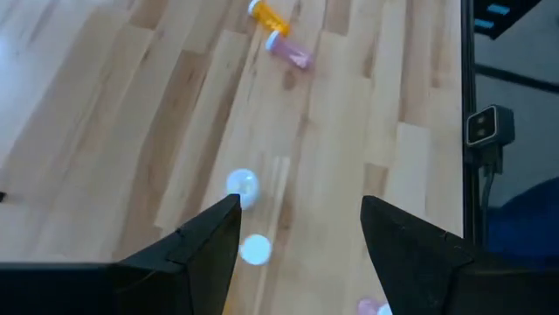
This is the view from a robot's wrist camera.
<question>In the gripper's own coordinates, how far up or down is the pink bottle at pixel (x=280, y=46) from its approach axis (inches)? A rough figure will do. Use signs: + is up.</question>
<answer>3</answer>
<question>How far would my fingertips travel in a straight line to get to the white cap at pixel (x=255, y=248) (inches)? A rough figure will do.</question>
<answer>6</answer>
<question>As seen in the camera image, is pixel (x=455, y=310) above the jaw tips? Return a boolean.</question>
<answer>False</answer>
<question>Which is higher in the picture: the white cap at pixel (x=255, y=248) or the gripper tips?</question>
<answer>The gripper tips</answer>
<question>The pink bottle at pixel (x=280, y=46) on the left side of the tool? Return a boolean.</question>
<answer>True</answer>
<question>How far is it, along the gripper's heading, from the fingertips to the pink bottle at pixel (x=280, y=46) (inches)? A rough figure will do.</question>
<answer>13</answer>
